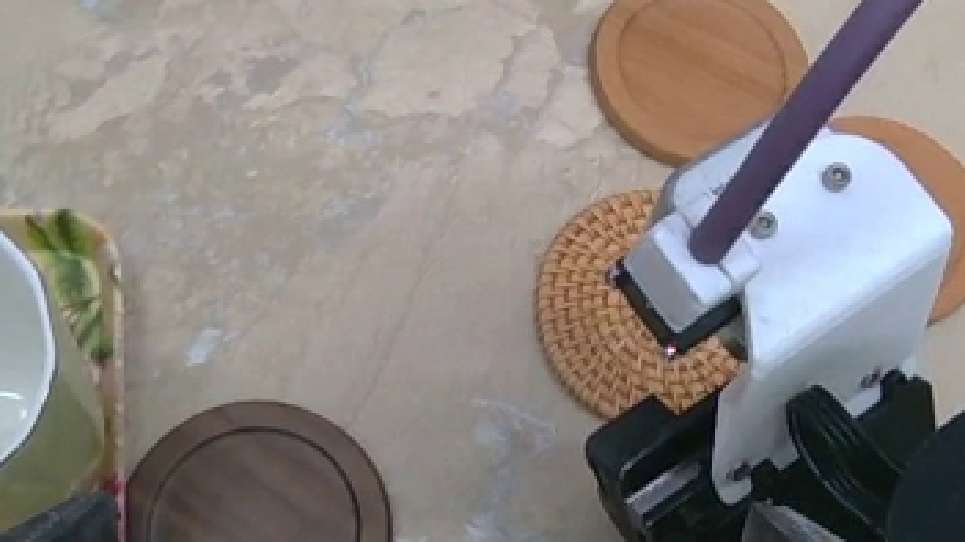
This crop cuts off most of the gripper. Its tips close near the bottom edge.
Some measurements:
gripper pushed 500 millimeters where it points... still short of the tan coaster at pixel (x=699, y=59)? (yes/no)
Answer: no
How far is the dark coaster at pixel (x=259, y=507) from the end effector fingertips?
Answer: 220 millimeters
